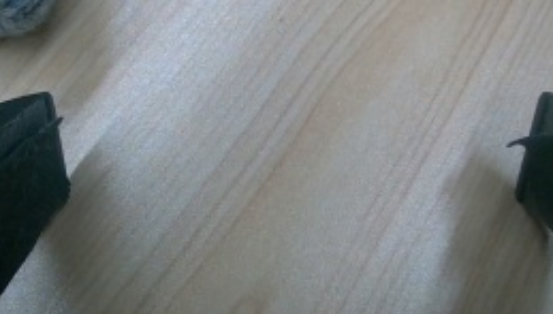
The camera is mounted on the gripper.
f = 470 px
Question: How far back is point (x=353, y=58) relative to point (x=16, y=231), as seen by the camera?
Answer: 39 millimeters

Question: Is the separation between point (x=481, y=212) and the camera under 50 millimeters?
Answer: no

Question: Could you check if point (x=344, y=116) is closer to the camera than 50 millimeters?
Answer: no

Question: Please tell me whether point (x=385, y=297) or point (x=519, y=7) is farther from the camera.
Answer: point (x=519, y=7)

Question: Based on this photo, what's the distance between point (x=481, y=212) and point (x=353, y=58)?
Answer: 43 millimeters

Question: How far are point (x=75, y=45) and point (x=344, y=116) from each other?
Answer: 64 millimeters

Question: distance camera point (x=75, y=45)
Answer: 105 millimeters

